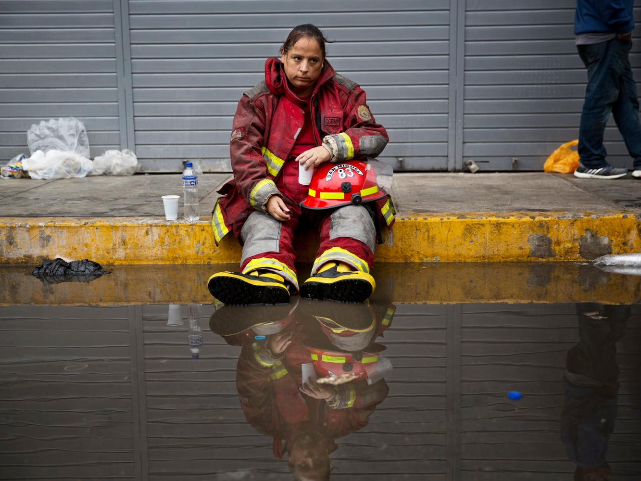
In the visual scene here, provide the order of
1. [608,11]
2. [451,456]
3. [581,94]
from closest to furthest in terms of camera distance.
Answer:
[451,456] < [608,11] < [581,94]

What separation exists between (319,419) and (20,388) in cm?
118

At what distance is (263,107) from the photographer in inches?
162

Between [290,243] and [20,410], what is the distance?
1.82 meters

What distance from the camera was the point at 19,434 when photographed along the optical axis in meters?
2.28

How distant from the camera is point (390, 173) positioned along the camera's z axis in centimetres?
427

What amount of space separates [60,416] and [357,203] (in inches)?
82.1

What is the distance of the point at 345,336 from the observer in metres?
3.14

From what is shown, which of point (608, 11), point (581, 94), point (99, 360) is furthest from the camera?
point (581, 94)

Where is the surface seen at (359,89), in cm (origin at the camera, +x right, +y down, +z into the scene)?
(24, -93, 431)

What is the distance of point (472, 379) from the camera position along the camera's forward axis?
2692 millimetres

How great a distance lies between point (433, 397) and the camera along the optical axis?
2540 millimetres

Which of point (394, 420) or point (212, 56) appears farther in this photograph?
point (212, 56)

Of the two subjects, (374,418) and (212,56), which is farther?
(212,56)

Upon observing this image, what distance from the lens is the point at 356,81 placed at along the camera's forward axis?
6.92 meters

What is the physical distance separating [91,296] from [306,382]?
71.9 inches

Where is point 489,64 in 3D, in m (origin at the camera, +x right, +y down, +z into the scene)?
(1.64, -1.71, 6.79)

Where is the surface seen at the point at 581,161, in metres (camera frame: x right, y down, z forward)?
(2.35, -0.71, 6.33)

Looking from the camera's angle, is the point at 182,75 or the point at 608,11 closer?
the point at 608,11

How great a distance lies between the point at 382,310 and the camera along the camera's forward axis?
3557 mm

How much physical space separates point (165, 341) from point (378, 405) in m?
1.16

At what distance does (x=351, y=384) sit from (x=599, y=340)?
1.19m

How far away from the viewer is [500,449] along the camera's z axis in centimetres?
217
